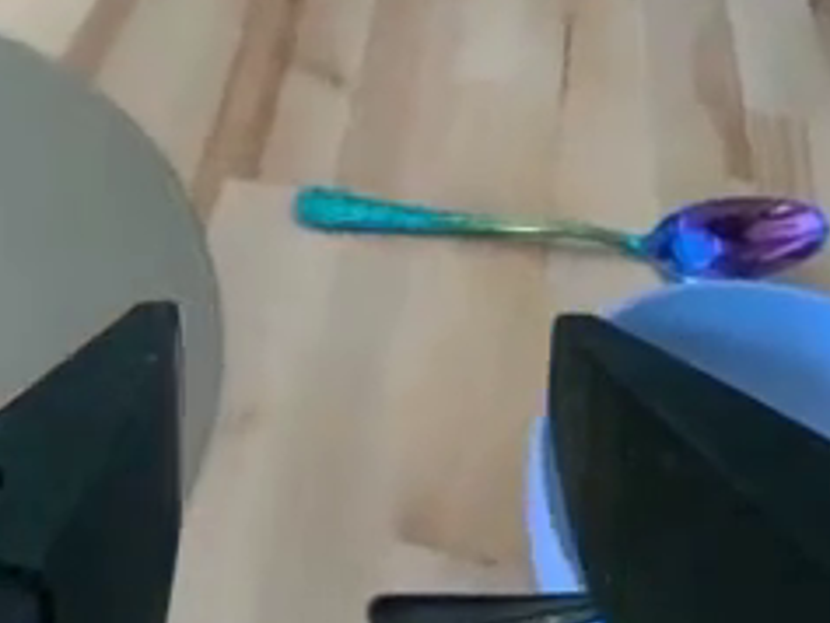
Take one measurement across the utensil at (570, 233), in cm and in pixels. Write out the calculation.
Actual size ≈ 19.4 cm
Edges: (316, 228), (827, 240)
Size in the image = √((827 - 316)² + (240 - 228)²) = 511 px
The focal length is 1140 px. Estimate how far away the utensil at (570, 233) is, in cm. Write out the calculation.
Depth = focal length × actual size / size in the image = 1140 × 19.4 / 511 = 43.3 cm
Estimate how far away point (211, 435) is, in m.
0.377
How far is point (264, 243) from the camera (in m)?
0.440
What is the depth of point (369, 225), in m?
0.450
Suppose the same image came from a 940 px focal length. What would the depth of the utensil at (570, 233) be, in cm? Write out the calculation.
Depth = focal length × actual size / size in the image = 940 × 19.4 / 511 = 35.7 cm
